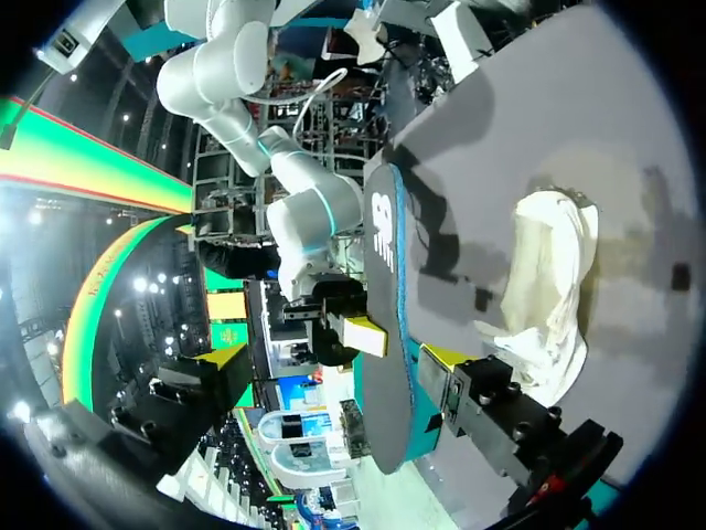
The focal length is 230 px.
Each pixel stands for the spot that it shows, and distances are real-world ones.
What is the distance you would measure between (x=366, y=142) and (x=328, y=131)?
0.489 meters

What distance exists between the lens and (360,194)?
0.421 meters

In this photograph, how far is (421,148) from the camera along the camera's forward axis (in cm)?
51.3

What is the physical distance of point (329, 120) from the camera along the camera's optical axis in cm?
224.5

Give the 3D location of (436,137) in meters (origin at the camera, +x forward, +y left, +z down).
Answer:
(0.446, -0.208, -0.287)

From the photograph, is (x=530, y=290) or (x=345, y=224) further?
(x=345, y=224)

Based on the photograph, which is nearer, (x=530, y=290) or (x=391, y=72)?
(x=530, y=290)

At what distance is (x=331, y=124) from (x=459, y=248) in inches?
93.91

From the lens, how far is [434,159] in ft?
1.544

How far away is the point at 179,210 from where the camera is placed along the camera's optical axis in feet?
15.378

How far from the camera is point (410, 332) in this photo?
2.112 ft

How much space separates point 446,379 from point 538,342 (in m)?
0.145

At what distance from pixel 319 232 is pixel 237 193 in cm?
210.4

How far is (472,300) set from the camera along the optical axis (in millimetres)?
389

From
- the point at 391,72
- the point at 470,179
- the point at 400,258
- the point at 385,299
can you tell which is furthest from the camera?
the point at 391,72

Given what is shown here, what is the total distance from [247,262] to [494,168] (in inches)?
100.27

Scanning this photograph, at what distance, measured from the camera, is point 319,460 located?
4.150 m

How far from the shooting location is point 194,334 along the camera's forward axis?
5.940 m

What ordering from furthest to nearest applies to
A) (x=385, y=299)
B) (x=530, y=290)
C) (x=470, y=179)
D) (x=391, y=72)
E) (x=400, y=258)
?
(x=391, y=72), (x=470, y=179), (x=530, y=290), (x=385, y=299), (x=400, y=258)

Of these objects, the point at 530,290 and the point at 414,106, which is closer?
the point at 530,290

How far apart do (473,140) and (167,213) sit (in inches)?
245.65

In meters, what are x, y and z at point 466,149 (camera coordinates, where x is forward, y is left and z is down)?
(0.362, -0.230, -0.217)

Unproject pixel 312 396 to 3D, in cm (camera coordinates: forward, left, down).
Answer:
(600.8, 93.5, 388.0)
